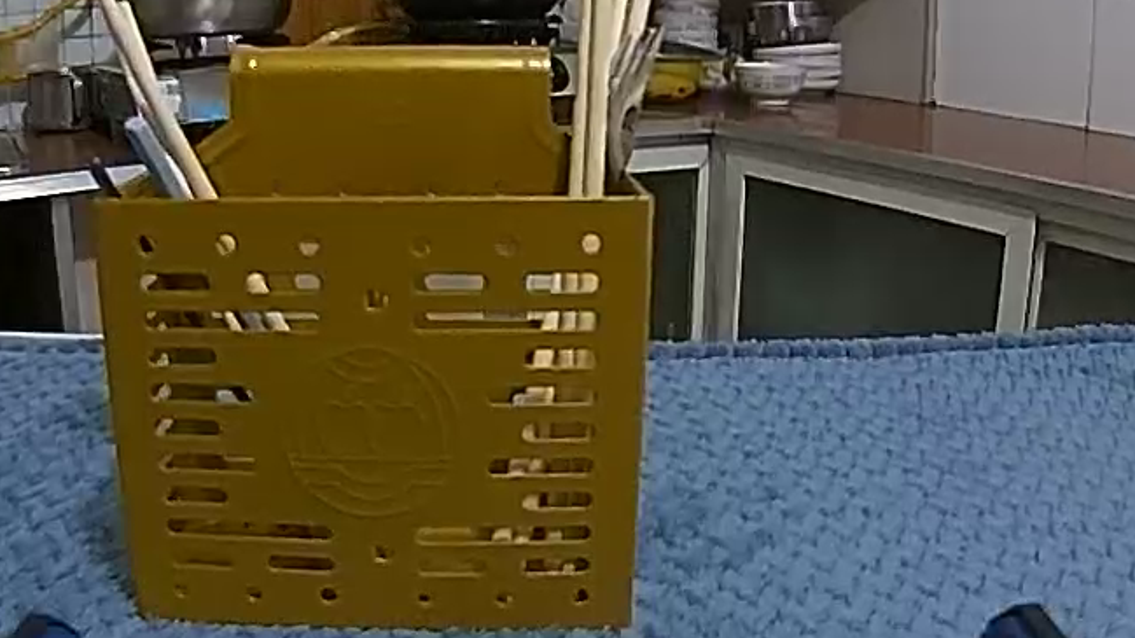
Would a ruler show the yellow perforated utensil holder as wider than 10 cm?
Yes
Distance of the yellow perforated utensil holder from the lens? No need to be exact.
29 cm
